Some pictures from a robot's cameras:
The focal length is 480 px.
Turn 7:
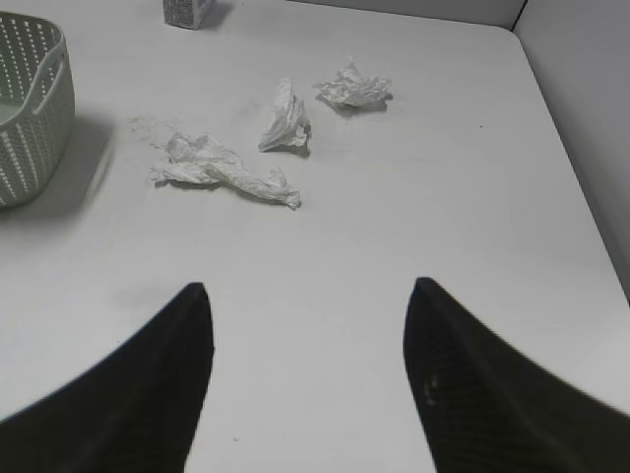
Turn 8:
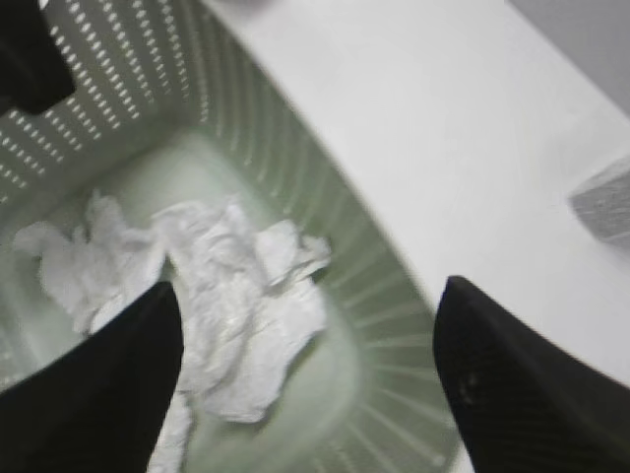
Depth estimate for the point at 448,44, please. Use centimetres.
38.7 centimetres

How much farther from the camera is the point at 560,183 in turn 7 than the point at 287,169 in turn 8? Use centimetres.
17.3 centimetres

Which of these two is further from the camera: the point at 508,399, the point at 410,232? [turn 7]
the point at 410,232

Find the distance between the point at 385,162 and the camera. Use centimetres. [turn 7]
45.9 centimetres

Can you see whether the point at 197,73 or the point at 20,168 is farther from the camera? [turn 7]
the point at 197,73

